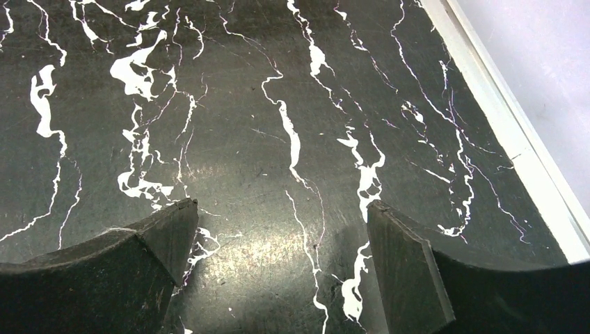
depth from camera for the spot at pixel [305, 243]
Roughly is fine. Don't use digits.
one hundred seventy millimetres
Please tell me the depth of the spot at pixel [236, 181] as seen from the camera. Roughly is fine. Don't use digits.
one hundred seventy-nine millimetres
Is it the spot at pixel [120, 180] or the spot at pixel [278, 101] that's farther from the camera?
the spot at pixel [278, 101]
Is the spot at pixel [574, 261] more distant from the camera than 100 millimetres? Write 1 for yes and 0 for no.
1
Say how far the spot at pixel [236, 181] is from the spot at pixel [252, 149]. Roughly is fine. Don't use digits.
twenty-three millimetres
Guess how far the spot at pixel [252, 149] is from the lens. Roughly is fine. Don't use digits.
one hundred eighty-eight millimetres
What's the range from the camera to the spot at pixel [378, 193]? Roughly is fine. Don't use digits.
one hundred eighty-eight millimetres
